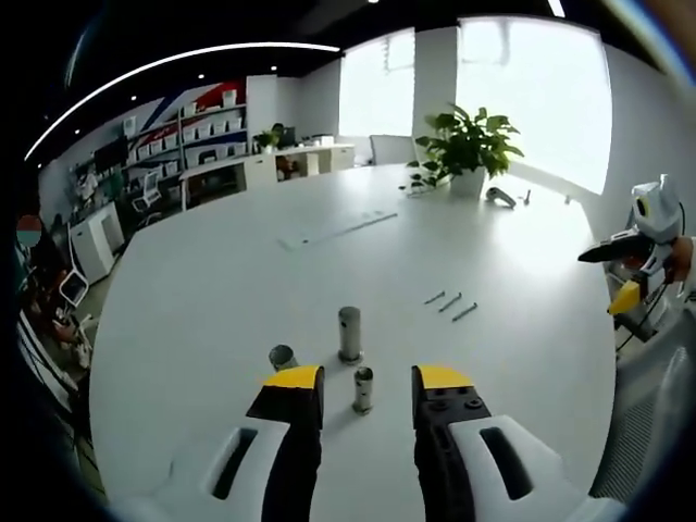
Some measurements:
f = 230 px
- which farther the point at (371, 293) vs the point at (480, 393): the point at (371, 293)
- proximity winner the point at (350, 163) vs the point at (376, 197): the point at (376, 197)
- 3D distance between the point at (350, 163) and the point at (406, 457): 3361 mm
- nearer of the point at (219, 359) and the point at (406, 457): the point at (406, 457)
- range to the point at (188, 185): 3383 mm
